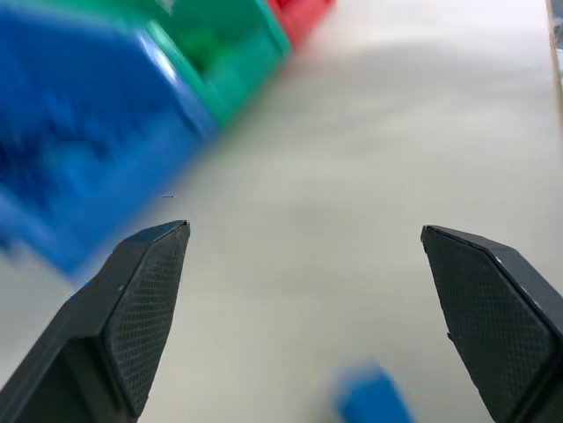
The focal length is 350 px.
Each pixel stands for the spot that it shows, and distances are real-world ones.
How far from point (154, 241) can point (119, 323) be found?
2.1 cm

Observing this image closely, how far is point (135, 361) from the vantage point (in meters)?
0.065

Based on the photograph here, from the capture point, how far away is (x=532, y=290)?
2.46 inches

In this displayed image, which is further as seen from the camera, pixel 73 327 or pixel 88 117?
pixel 88 117

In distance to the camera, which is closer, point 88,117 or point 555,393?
point 555,393

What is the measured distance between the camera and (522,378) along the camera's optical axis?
6.1 cm

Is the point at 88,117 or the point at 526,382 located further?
the point at 88,117

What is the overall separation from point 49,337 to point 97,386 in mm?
12

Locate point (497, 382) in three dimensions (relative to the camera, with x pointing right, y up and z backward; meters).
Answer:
(0.042, -0.033, -0.066)

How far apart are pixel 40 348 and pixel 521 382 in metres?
0.082

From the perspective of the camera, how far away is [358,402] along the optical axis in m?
0.125

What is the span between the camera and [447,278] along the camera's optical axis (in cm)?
8.7

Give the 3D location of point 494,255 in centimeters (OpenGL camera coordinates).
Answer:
(4.4, -0.9, -7.1)

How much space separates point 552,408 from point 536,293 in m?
0.019

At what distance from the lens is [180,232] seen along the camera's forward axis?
9.4 cm

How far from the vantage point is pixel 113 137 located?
9.84 inches

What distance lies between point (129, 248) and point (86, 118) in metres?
0.238

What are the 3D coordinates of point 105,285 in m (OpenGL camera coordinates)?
(-0.032, -0.014, -0.063)

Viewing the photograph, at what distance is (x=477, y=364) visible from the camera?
0.239 ft

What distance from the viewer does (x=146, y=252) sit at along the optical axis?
2.81 inches
